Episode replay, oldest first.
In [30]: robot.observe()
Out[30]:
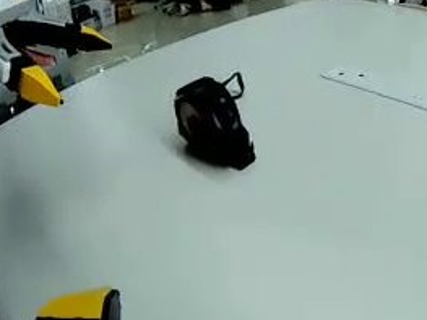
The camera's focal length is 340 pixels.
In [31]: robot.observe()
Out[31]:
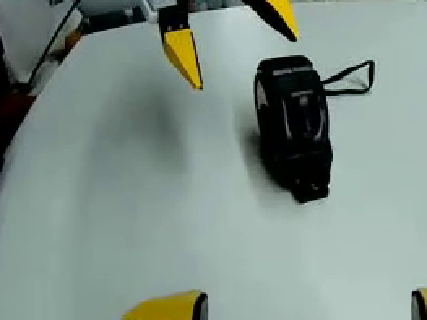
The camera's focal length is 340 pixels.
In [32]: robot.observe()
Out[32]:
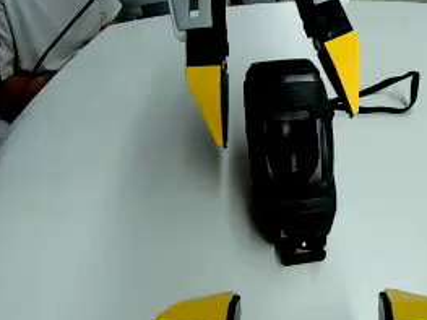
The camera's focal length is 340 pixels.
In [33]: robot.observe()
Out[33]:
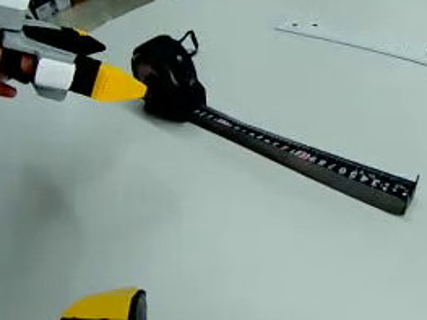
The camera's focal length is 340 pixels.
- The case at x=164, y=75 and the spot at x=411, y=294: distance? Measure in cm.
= 31
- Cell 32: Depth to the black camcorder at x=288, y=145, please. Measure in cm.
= 16
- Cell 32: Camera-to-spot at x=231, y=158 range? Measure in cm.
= 26
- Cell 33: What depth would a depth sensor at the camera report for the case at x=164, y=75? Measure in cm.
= 36
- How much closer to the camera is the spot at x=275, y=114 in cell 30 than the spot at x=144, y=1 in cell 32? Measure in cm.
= 67
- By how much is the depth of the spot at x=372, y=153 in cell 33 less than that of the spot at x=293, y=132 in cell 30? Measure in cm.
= 13
